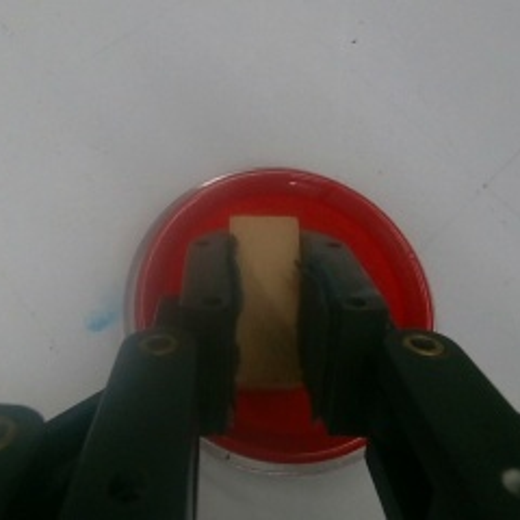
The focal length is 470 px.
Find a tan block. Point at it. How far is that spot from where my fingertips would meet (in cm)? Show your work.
Where the fingertips would meet: pixel (261, 287), depth ≈ 11.2 cm
Tan block: pixel (265, 284), depth ≈ 9.8 cm
Ahead = object depth - fingertip depth = 9.8 - 11.2 = -1.4 cm
Right of the fingertips ≈ 0.0 cm
Down from the fingertips ≈ -0.1 cm
Total distance = sqrt(ahead^2 + right^2 + down^2) = sqrt((-1.4)^2 + 0.0^2 + (-0.1)^2) = 1.4 cm
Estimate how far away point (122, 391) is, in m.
0.064
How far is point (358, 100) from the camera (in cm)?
16.1
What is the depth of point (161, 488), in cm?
4.9
